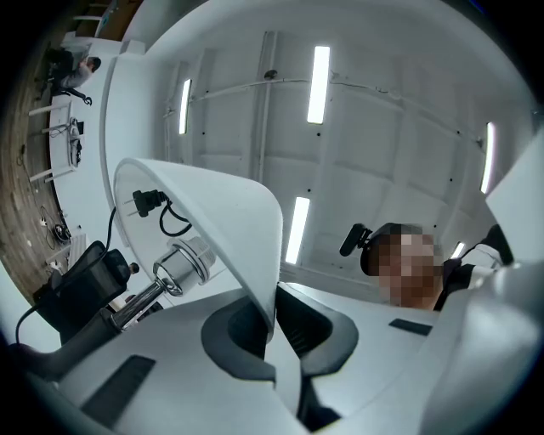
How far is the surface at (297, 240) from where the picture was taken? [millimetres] Maybe 1957 millimetres.
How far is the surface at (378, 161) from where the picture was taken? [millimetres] Maybe 1841 millimetres.
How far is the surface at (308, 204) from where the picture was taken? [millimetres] Maybe 1705 millimetres.
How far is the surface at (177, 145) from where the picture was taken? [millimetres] Maybe 2695 millimetres.
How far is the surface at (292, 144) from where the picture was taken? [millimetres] Maybe 2170 millimetres.
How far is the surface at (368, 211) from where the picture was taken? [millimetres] Maybe 2230 millimetres.
